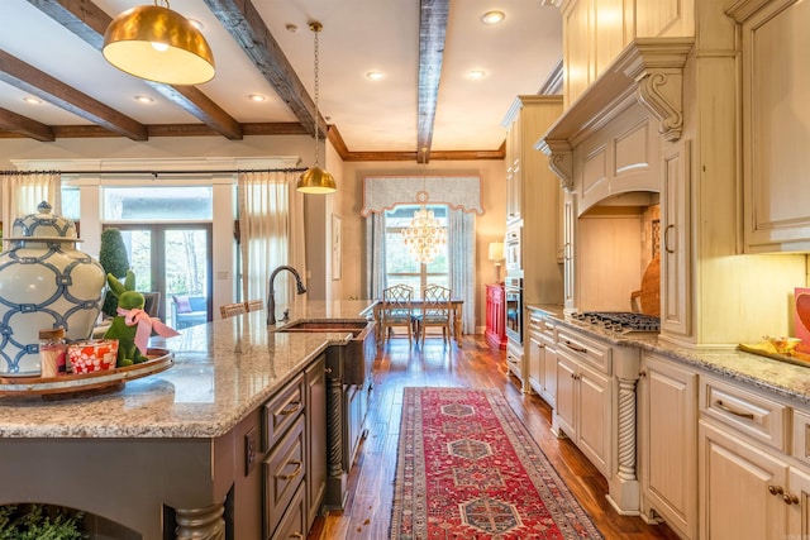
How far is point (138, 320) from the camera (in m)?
1.188
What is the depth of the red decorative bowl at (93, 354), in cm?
108.6
